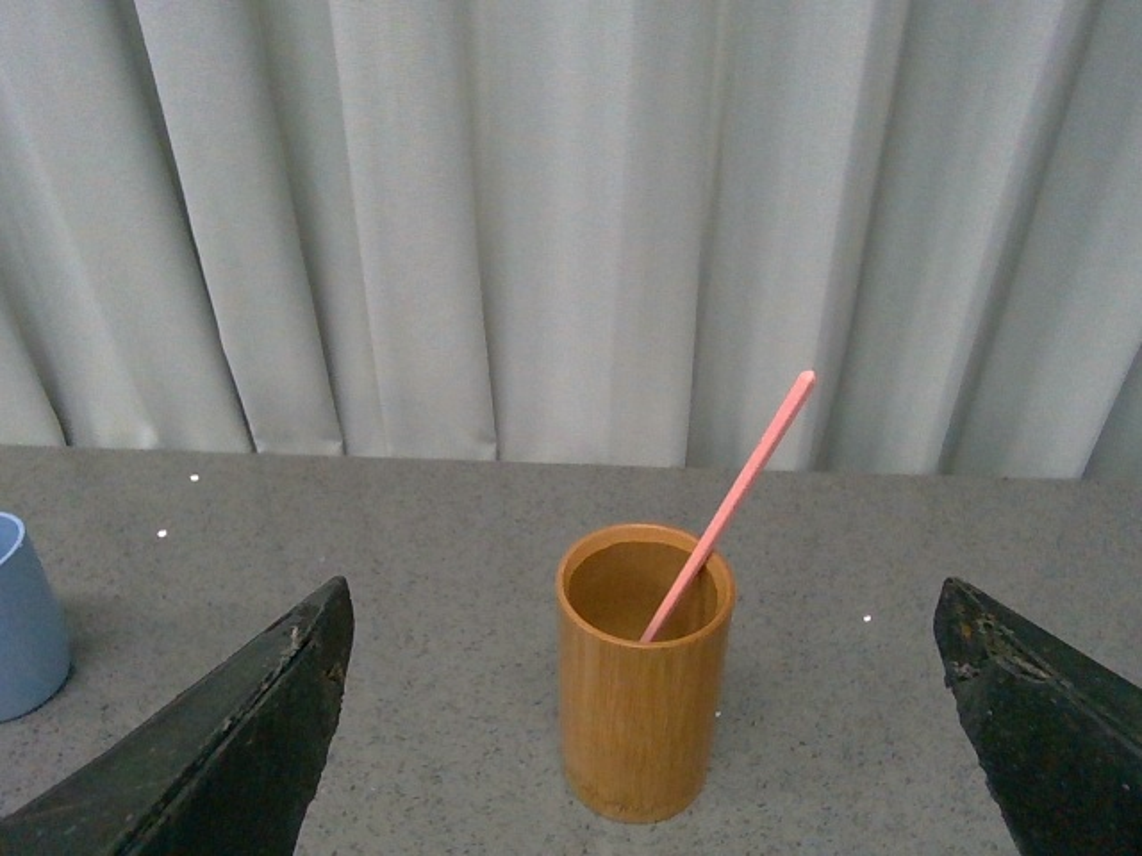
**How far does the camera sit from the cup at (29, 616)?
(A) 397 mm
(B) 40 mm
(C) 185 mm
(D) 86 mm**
(A)

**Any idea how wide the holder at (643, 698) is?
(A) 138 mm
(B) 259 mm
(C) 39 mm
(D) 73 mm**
(D)

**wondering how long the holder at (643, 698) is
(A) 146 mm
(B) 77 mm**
(A)

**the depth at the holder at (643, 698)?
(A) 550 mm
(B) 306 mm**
(B)

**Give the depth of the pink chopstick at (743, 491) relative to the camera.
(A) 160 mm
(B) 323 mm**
(B)

